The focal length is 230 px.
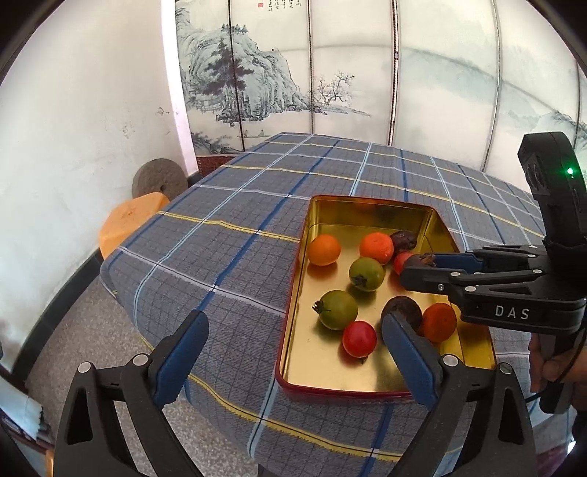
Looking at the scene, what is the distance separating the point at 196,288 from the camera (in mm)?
242

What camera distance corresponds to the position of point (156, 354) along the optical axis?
0.069 metres

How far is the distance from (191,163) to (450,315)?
1.925 m

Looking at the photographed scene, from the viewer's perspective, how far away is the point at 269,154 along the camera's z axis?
56.7cm

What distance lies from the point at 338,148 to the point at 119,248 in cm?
59.3

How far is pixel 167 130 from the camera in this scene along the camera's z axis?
1341mm

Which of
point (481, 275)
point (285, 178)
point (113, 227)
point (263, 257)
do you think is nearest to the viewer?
point (481, 275)

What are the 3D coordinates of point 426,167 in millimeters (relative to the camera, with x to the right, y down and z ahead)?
(356, -217, 506)

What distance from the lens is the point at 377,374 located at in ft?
0.534

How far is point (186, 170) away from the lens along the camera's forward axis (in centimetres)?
165.4

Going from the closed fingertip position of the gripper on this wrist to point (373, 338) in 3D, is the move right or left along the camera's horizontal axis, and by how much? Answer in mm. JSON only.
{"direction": "right", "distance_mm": 64}

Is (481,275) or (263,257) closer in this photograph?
(481,275)

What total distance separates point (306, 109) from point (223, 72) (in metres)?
0.616

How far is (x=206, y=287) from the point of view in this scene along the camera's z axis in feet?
0.795

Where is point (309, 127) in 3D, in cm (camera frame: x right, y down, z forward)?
(8.6, -69.9, 117.1)

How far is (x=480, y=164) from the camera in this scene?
741 mm

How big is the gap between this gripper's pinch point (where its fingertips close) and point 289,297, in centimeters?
4.0

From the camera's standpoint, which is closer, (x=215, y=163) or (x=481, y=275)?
(x=481, y=275)

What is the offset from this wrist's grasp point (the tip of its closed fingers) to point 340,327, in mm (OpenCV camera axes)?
(39, 33, 52)

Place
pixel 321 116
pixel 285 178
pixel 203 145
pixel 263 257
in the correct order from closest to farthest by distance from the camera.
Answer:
pixel 263 257 < pixel 285 178 < pixel 321 116 < pixel 203 145

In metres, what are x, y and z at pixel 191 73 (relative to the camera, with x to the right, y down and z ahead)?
(-0.720, -1.220, 1.099)

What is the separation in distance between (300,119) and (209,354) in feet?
4.253

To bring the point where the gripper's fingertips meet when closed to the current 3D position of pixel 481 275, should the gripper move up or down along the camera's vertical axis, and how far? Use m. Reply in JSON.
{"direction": "up", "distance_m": 0.018}

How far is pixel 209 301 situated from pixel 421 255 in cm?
21.6

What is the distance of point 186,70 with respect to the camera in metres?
1.088

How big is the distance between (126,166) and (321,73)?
1341mm

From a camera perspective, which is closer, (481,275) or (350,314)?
(481,275)
